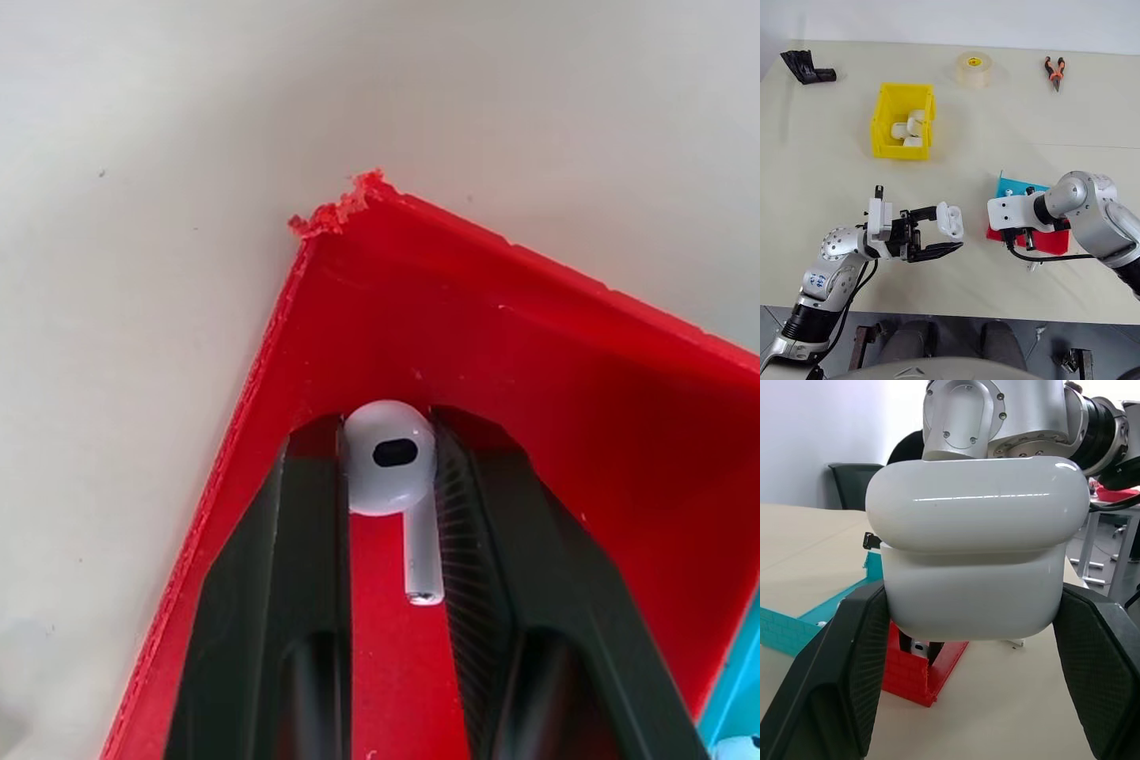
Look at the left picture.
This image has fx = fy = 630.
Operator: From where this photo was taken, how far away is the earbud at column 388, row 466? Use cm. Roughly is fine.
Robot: 9 centimetres
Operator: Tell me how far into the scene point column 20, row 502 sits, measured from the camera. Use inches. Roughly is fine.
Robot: 4 inches
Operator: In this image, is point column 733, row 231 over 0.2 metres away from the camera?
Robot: Nope
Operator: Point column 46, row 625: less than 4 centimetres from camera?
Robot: Nope
